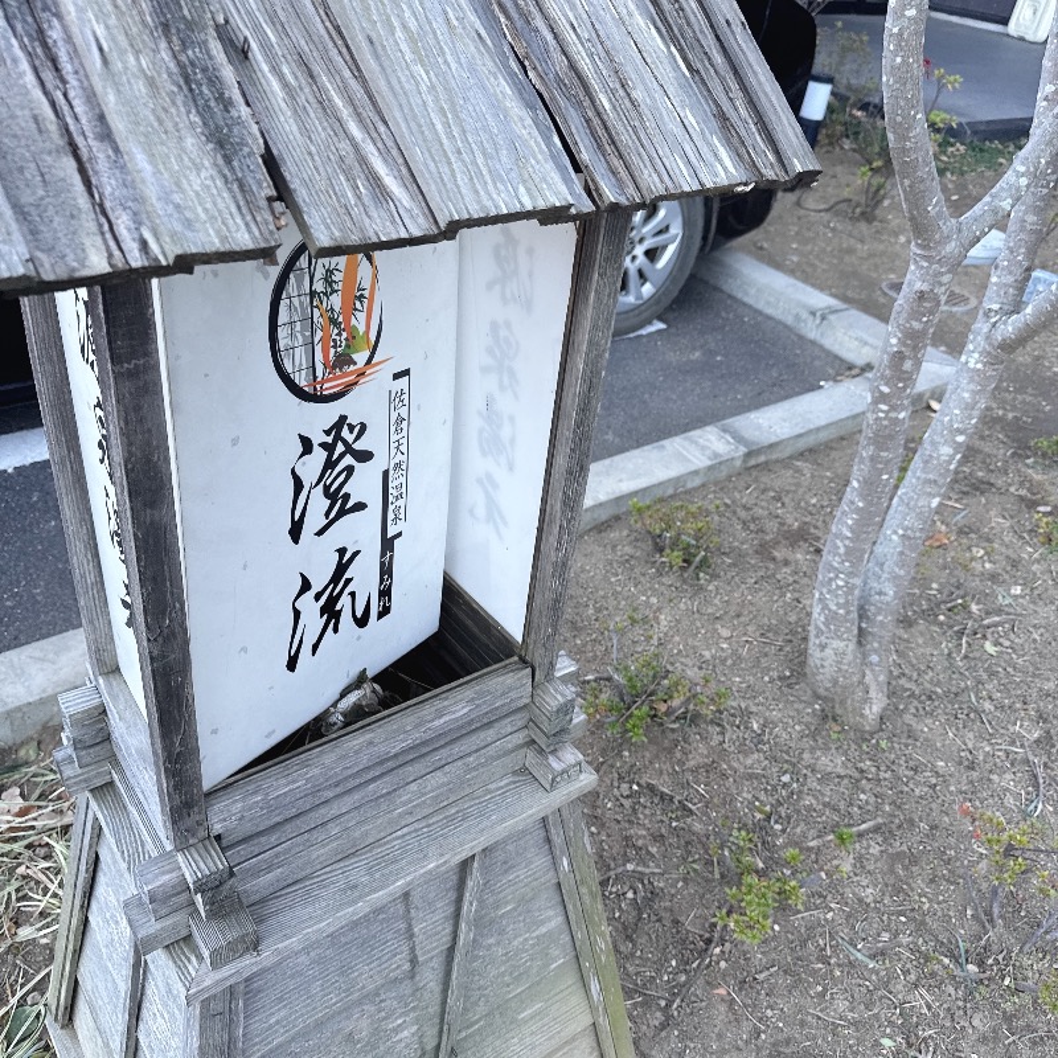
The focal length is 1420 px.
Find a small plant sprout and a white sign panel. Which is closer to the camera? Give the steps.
Small plant sprout: pixel (651, 696), depth ≈ 244.4 cm
White sign panel: pixel (308, 476), depth ≈ 149.6 cm
Compare the depths: 149.6 < 244.4
Closer: white sign panel
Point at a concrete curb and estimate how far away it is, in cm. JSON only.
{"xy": [771, 419], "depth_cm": 324.7}
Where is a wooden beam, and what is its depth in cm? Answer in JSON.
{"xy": [152, 545], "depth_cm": 133.1}
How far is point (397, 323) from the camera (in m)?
1.505
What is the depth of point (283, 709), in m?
1.602
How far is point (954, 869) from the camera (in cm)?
225.5
